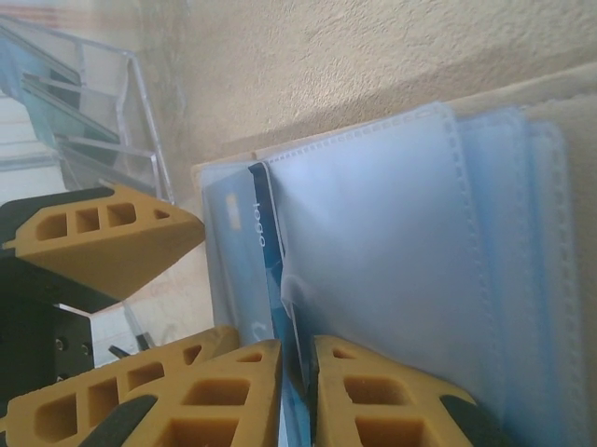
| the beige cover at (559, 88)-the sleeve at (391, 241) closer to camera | beige cover |
